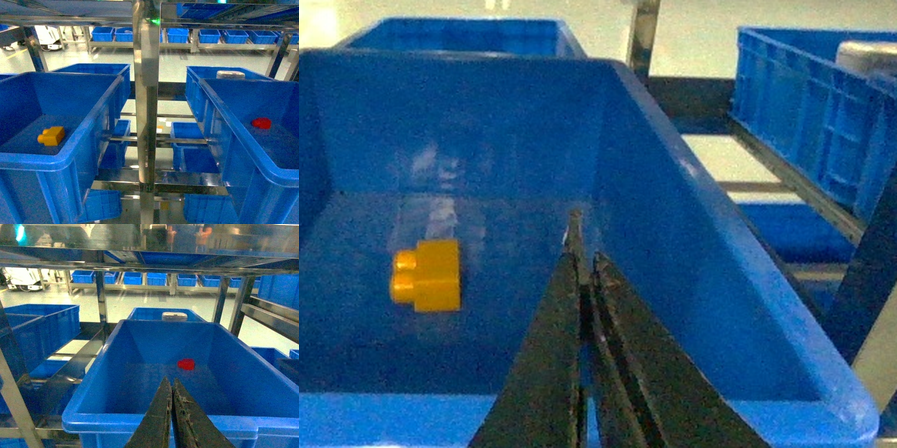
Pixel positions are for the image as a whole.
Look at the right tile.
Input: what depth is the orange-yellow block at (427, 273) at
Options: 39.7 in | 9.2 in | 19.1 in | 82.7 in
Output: 19.1 in
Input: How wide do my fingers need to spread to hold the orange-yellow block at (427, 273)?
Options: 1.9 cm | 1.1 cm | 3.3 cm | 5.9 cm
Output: 5.9 cm
